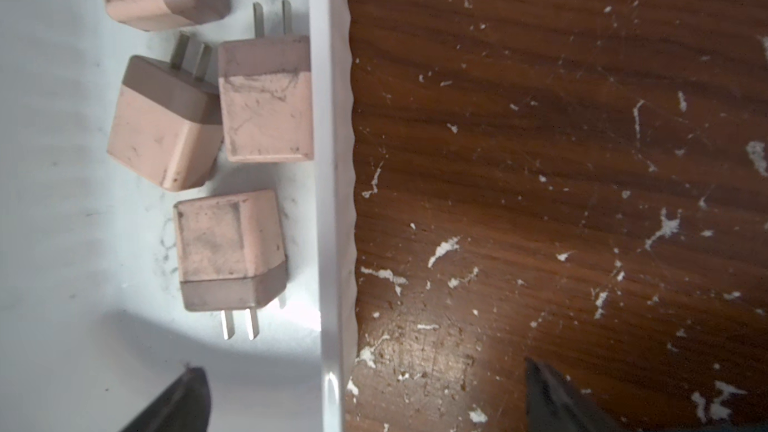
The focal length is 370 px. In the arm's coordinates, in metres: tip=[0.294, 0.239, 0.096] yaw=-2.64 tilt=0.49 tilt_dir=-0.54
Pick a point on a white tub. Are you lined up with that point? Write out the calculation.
White tub: pixel (69, 336)
Spot straight below the gripper: (402, 288)
Offset right in the picture ≈ -0.157 m
Offset up in the picture ≈ -0.027 m
Picture right, in the arm's axes = (cos(yaw), sin(yaw)) = (cos(-2.64), sin(-2.64)) = (-0.877, -0.481)
Picture up, in the arm's axes = (-sin(yaw), cos(yaw)) = (0.481, -0.877)
Move = offset right × picture right + offset up × picture up = -0.157 × (-0.877, -0.481) + (-0.027) × (0.481, -0.877) = (0.125, 0.099) m
Target = tip + move = (0.294, 0.239) + (0.125, 0.099) = (0.419, 0.338) m
Length of the move = √(0.125² + 0.099²) = 0.159 m
Lined up (within 0.02 m)? 0.159 ≥ 0.02, so no
